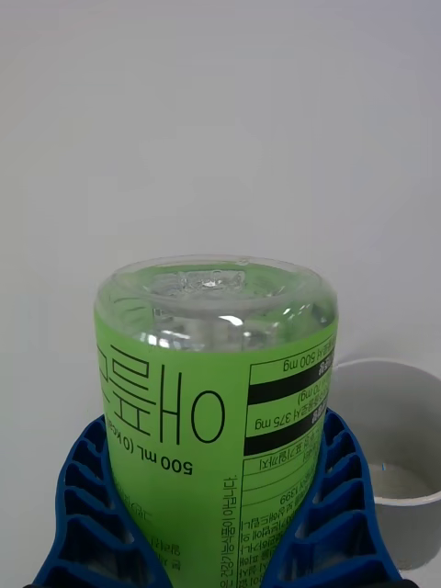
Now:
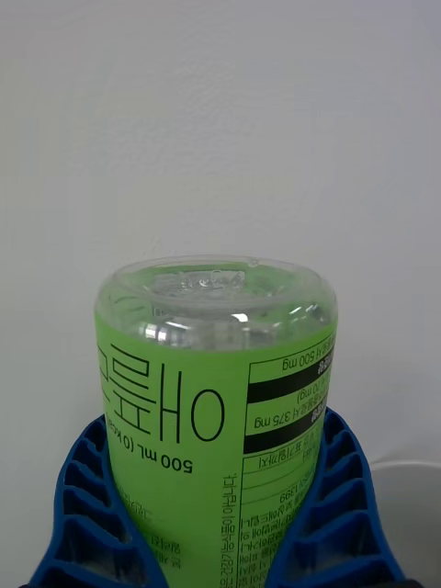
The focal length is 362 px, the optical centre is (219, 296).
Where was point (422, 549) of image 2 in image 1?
[368, 410]
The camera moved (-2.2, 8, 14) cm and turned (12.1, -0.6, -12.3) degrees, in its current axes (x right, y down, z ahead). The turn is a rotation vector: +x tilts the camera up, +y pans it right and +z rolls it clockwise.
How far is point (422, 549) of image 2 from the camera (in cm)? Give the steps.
Same point in image 1: (368, 410)
Lens distortion: small
Without the rotation = (368, 410) rotated by (-12.1, 0.6, 12.3) degrees = (349, 536)
Shift in x = 349 − 422 = -73 px
Pixels from centre = 349 − 219 = 130 px
Depth = (focal length × move right − pixels from centre × move ahead) / shift = (362 × (-2.2) − 130 × 14) / (-73) = (-796.4 − 1820) / (-73) = -2616.4 / (-73) = 35.8 cm
